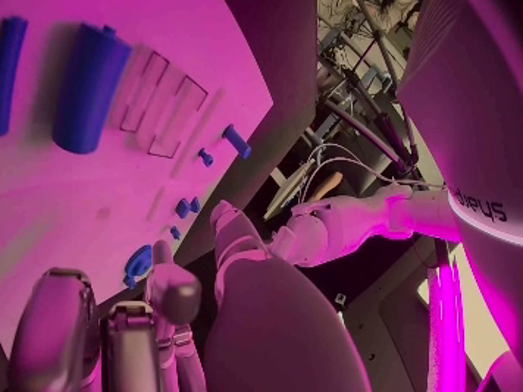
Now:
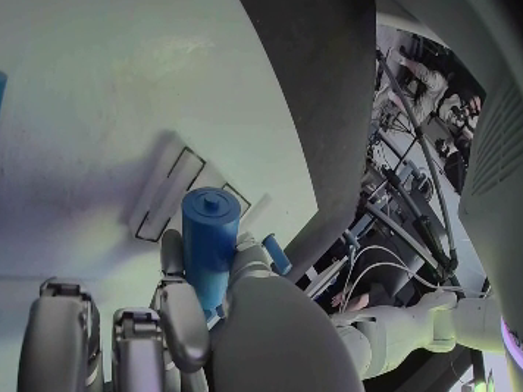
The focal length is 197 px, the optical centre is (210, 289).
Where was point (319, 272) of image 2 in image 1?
[287, 176]
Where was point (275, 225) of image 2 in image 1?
[233, 116]
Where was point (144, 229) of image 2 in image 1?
[126, 122]
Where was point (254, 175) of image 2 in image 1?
[209, 71]
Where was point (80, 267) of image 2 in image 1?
[74, 168]
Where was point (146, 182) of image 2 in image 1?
[124, 84]
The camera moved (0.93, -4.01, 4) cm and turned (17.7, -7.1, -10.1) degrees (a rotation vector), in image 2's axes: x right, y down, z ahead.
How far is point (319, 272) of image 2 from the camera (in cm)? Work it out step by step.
In image 1: (287, 176)
Lens distortion: too large to triangulate
Depth ≈ 148.8 cm
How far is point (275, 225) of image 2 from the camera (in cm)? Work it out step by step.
In image 1: (233, 116)
Lens distortion: too large to triangulate
Depth ≈ 24.2 cm
